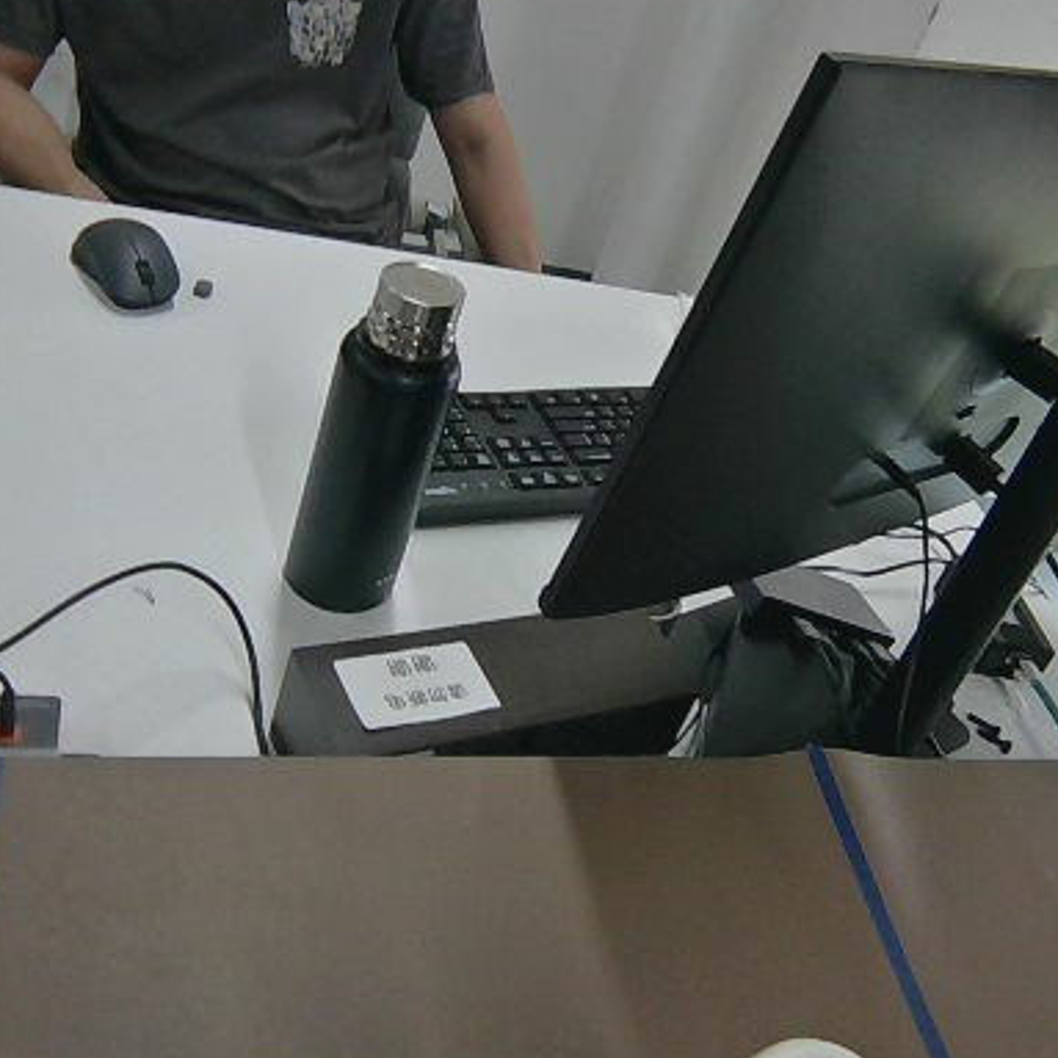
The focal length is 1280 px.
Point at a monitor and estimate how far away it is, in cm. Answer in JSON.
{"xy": [943, 227], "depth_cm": 59.5}
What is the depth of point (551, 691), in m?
0.711
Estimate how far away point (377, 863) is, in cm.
54.8
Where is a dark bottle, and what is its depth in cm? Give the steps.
Location: (396, 377)
Edges: (320, 421), (432, 452)
Apparent span = √((432 − 320)² + (452 − 421)²) = 116 px
Physical span ≈ 6.6 cm
Distance from the camera = focal length × physical span ÷ apparent span = 1280 × 6.6 ÷ 116 = 72.8 cm
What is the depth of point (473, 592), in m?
0.857
